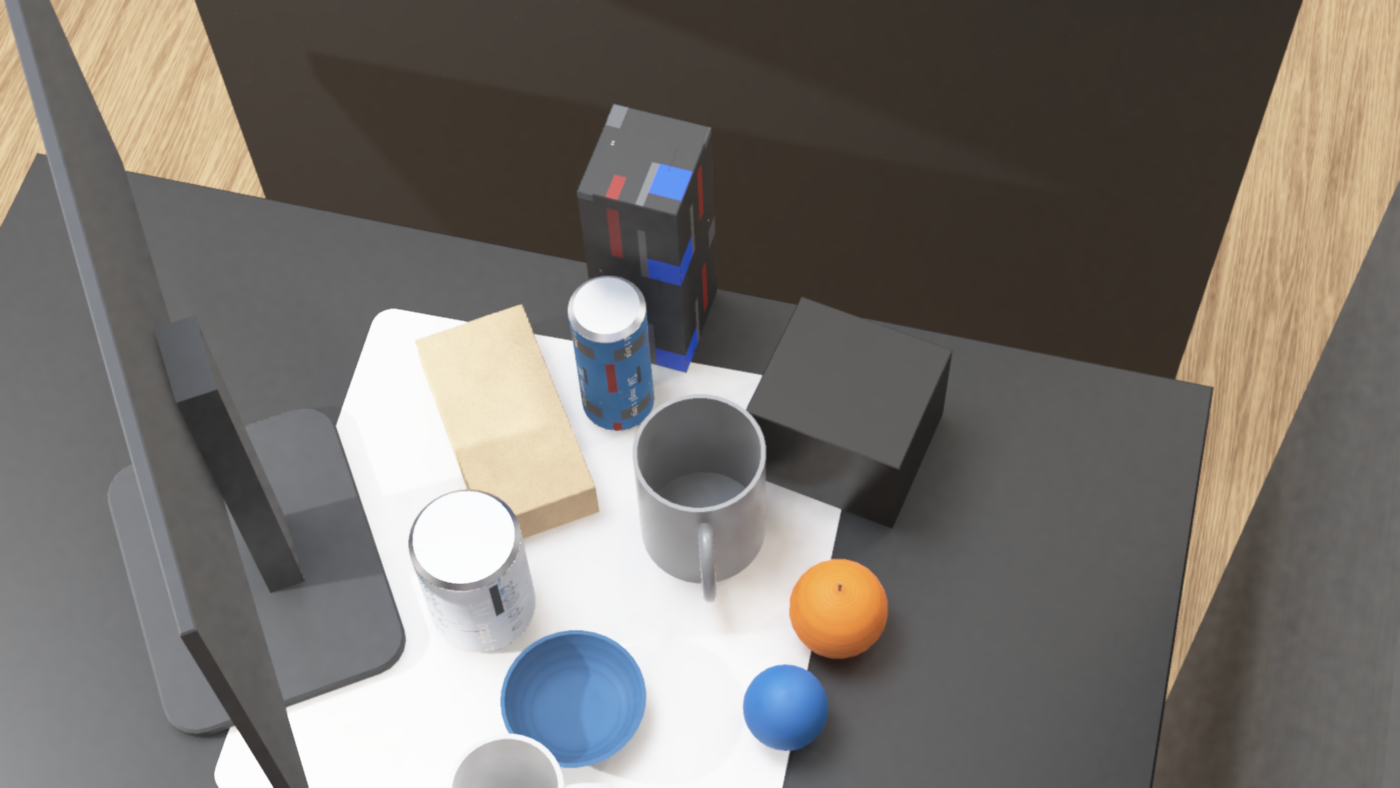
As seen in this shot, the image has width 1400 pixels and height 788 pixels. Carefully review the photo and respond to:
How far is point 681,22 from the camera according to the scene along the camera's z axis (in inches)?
70.32

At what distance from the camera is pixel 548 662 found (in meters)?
1.433

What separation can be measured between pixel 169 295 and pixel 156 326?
0.314 m

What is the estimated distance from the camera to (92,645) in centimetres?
146.3

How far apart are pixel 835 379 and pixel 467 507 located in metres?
0.267

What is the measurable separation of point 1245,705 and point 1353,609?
0.362 meters

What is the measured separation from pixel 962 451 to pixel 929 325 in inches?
23.31

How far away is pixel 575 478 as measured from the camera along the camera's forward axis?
4.827ft

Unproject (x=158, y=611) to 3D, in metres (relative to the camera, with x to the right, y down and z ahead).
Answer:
(-0.376, 0.151, 1.462)

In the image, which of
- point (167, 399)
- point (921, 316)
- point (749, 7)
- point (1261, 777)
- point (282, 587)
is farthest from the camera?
point (921, 316)

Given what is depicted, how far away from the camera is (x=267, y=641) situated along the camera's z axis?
144.9cm

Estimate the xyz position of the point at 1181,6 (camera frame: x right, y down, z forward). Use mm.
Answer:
(370, -298, 1617)

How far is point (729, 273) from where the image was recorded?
6.922ft

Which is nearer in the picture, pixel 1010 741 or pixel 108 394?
pixel 1010 741

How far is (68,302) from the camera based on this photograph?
5.262ft

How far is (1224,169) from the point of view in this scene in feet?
5.820

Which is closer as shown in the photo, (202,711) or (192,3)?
(202,711)

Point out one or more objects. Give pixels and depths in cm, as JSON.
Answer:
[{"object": "box", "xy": [849, 410], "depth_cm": 143.2}, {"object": "can", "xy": [612, 352], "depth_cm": 143.2}]
